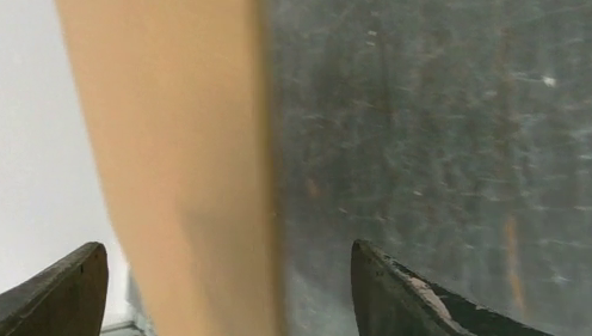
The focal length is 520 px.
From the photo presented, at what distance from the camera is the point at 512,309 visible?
32.0 cm

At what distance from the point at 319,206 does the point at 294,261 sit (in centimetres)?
6.2

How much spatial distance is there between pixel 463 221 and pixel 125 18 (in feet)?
0.799

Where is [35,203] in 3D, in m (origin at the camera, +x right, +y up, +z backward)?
(-0.357, -0.049, -0.666)

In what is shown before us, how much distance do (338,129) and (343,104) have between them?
0.066ft

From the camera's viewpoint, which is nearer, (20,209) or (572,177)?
(572,177)

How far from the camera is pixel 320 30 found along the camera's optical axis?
16.94 inches

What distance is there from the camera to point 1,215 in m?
0.642

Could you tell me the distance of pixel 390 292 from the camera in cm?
11.3

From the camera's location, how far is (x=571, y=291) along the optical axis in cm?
29.6

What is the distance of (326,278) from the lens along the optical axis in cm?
43.5

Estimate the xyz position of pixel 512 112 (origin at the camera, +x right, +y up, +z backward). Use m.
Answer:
(0.124, 0.031, -0.317)

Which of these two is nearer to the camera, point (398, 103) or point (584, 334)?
point (584, 334)

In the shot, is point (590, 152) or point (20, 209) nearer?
point (590, 152)

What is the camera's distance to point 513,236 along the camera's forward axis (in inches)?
12.52

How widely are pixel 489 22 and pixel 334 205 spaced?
17.5cm

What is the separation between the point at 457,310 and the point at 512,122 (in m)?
0.245

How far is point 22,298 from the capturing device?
3.71 inches

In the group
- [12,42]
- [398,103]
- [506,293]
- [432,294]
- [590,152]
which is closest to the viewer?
[432,294]

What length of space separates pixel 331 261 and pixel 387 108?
13.4cm

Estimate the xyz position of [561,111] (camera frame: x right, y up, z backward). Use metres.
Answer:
(0.142, 0.030, -0.297)

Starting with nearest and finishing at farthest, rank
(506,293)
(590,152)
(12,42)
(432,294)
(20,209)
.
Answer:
1. (432,294)
2. (590,152)
3. (506,293)
4. (12,42)
5. (20,209)

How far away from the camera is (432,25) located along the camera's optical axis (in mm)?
354
